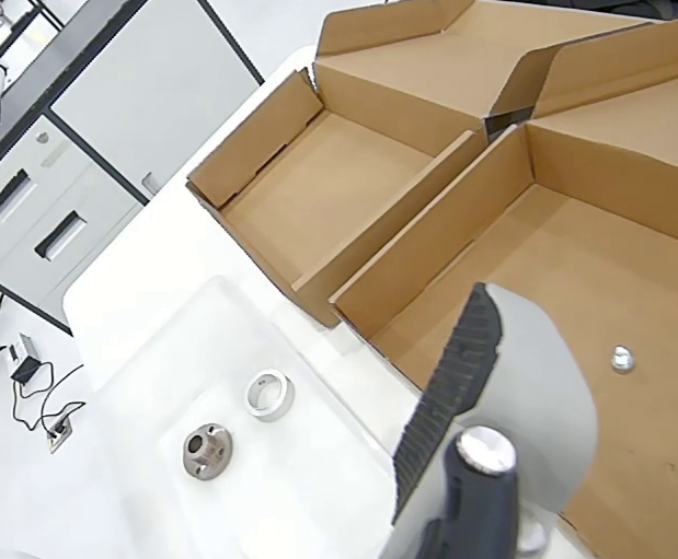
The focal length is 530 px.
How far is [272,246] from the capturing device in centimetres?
62.8

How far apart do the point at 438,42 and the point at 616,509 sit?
60.0cm

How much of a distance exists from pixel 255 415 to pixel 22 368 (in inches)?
88.27

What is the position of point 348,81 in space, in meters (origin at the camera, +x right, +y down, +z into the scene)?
(0.006, -0.236, 0.655)

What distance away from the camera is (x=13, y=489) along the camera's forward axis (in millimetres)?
1783

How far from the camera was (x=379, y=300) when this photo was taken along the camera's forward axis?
473 millimetres

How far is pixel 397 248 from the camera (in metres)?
0.46

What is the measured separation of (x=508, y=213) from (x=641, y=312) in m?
0.14

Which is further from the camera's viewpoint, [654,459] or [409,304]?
[409,304]

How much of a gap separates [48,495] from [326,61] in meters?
1.75

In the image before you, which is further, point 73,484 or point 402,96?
point 73,484

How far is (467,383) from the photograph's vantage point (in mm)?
89

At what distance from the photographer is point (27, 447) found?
1.87 meters

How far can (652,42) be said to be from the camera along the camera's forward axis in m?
0.51

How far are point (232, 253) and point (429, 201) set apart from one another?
0.27 m

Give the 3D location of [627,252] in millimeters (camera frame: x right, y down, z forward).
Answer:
(209, -19, 436)

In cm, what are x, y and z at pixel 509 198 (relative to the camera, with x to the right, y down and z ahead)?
(14.5, -7.0, 50.7)

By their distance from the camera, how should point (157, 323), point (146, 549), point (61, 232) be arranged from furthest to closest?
point (61, 232)
point (157, 323)
point (146, 549)

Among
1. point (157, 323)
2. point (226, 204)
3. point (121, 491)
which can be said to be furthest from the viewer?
point (226, 204)

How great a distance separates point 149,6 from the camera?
896 millimetres

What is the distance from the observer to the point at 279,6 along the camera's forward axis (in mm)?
2837

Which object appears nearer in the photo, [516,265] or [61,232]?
[516,265]

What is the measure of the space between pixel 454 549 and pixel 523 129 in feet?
1.49
